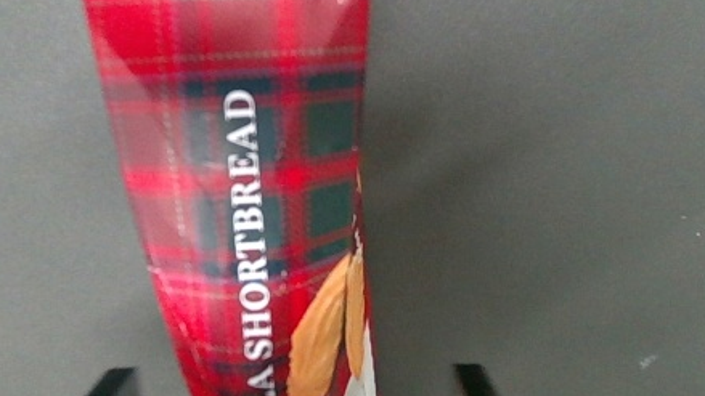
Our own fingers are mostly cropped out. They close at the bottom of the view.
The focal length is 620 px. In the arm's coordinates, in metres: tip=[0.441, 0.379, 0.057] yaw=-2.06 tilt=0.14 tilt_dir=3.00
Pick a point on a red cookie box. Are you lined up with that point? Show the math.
Red cookie box: pixel (254, 189)
Where the gripper would land: (293, 283)
Gap right in the picture ≈ -0.002 m
Gap up in the picture ≈ 0.070 m
Picture right, in the arm's axes = (cos(yaw), sin(yaw)) = (cos(-2.06), sin(-2.06)) = (-0.470, -0.883)
Picture up, in the arm's axes = (-sin(yaw), cos(yaw)) = (0.883, -0.470)
Move = gap right * picture right + gap up * picture up = -0.002 * (-0.470, -0.883) + 0.070 * (0.883, -0.470) = (0.063, -0.031) m
New position = tip + move = (0.441, 0.379) + (0.063, -0.031) = (0.504, 0.348) m
Length of the move = sqrt(0.063^2 + (-0.031)^2) = 0.070 m
Lined up (within 0.02 m)? 0.070 >= 0.02, so no
